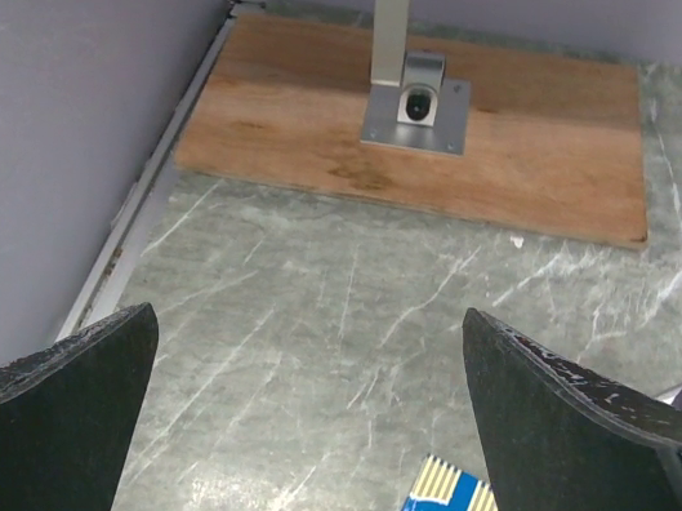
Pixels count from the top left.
How far in the gripper's pointing direction does the wooden board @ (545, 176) lie beyond the fingertips?
=> approx. 0.305 metres
left/right distance from the fingertips to the wooden board
=> 0.205 metres to the right
